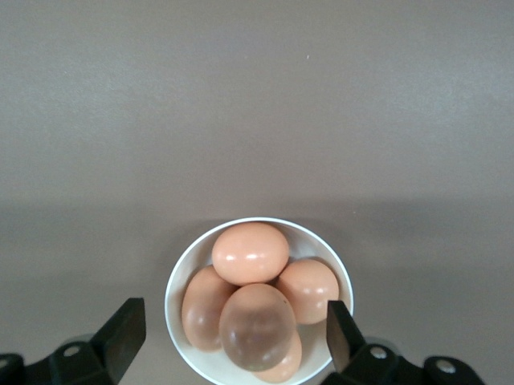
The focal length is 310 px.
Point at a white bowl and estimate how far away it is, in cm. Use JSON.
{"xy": [214, 366], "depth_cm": 20.8}
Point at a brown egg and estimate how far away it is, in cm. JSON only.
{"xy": [250, 252], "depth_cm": 18.9}
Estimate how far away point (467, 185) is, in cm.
23.4
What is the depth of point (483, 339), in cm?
25.1
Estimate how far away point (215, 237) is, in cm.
20.5
